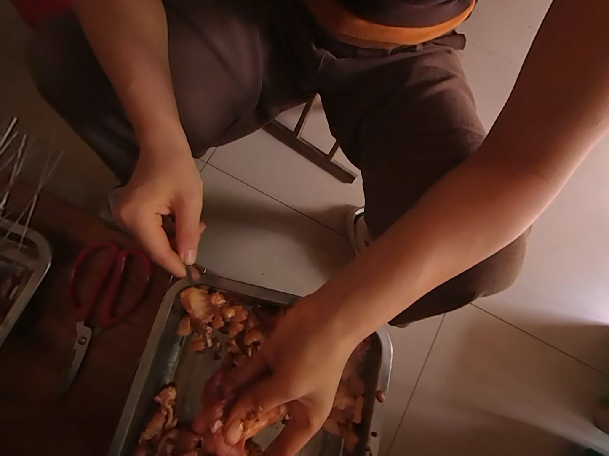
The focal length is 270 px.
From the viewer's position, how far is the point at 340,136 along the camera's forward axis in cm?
52.1

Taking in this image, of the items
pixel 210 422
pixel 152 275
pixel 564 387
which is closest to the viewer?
pixel 210 422

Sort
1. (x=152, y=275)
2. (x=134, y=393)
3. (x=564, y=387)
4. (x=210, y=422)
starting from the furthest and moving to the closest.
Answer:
(x=564, y=387) → (x=152, y=275) → (x=134, y=393) → (x=210, y=422)

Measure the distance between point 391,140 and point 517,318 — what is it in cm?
94.1

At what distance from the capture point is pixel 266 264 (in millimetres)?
763

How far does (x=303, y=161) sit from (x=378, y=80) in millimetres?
501

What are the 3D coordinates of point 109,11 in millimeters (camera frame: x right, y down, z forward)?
(-183, -203, 253)

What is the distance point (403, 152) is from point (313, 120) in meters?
0.456

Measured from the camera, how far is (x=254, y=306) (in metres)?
0.336

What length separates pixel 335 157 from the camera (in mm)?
783

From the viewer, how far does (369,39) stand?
0.371m

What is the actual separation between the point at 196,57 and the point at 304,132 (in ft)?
1.477

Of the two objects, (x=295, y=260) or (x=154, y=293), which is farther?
(x=295, y=260)

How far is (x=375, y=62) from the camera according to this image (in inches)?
15.63

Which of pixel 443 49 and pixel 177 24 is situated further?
pixel 443 49

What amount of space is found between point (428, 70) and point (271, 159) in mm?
564

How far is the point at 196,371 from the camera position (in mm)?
317

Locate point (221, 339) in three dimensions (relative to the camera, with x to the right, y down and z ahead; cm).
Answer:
(-10.0, 13.4, 32.5)

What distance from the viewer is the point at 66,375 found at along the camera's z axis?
0.311 meters

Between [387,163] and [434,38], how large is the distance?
0.185m

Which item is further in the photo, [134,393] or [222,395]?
[134,393]

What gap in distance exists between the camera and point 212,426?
0.611 ft

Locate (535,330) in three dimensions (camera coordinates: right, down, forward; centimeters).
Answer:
(76.4, 33.8, 89.1)
